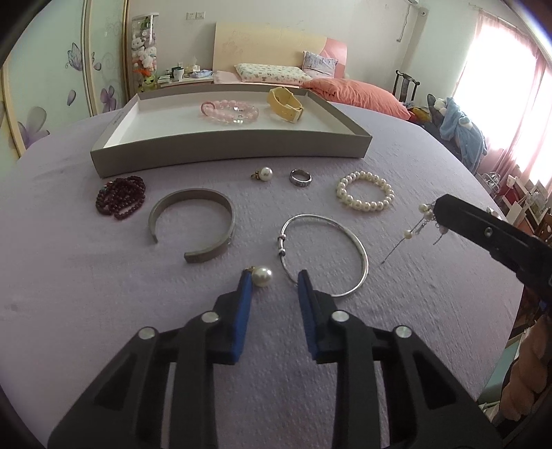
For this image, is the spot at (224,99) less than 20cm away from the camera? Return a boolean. False
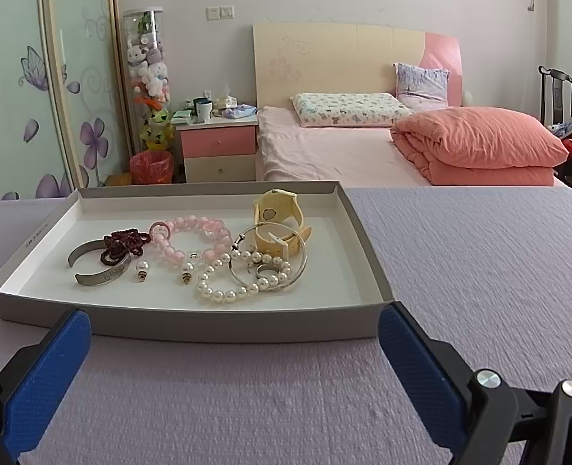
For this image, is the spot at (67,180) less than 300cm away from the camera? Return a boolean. True
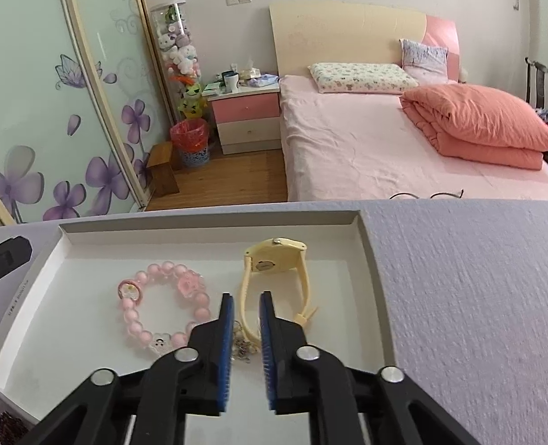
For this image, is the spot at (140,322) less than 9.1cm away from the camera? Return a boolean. False
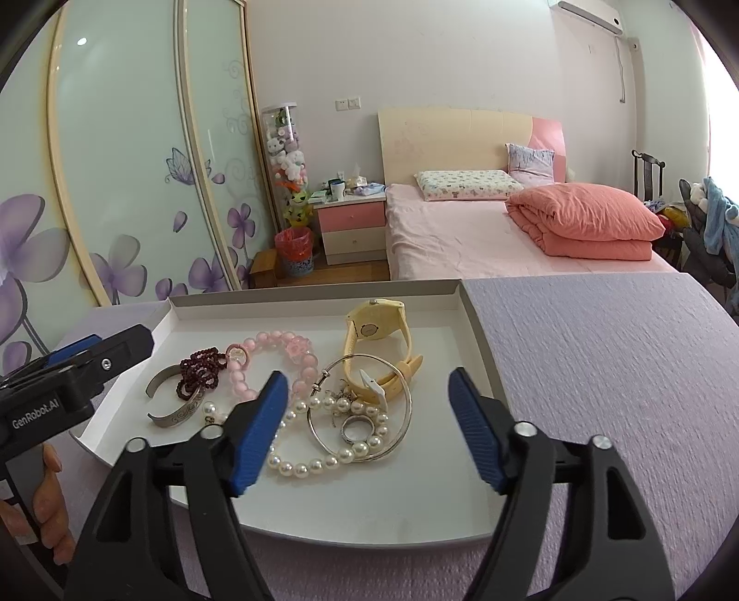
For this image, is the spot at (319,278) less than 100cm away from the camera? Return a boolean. False
